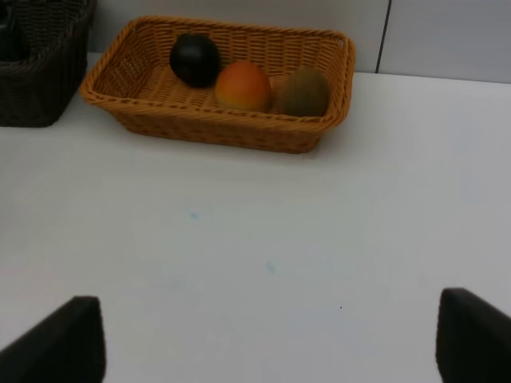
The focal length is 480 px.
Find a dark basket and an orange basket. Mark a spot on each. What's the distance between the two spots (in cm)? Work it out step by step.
Dark basket: pixel (32, 88), depth: about 54.0 cm
Orange basket: pixel (224, 132), depth: about 53.2 cm
Gap in the image plane: about 21.7 cm
Depth gap = 54.0 - 53.2 = 0.8 cm
Distance = sqrt(gap in the image plane^2 + depth gap^2) = sqrt(21.7^2 + 0.8^2) = 21.7 cm
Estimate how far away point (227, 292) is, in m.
0.43
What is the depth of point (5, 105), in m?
0.56
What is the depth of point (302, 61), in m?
0.65
